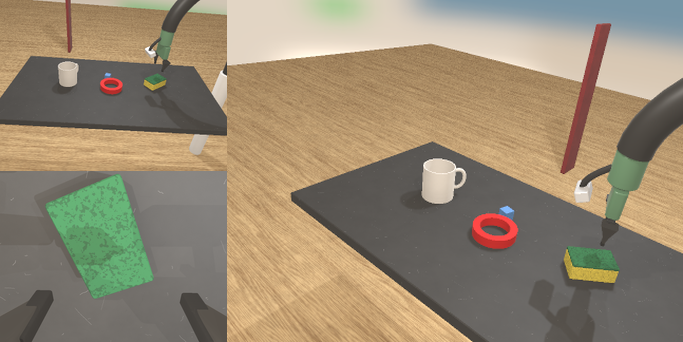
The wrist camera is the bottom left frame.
* **Wrist-cam up/down from the gripper's centerline toward the sponge at x=102, y=236:** up
* **the sponge at x=102, y=236 side relative to gripper (left/right):** left
* **the sponge at x=102, y=236 camera range:** 5.6 inches
